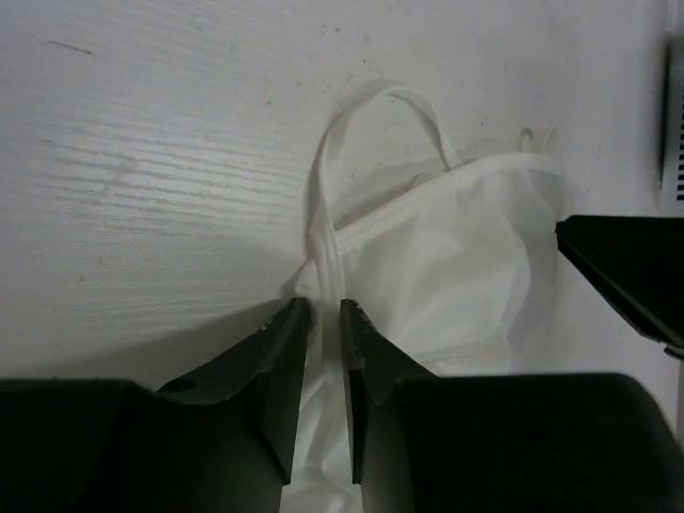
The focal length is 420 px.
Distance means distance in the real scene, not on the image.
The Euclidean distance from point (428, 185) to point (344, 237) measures 5.6 cm.
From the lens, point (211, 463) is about 5.6 cm away.
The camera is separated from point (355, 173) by 16.8 cm.
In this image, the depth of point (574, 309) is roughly 32.1 cm.
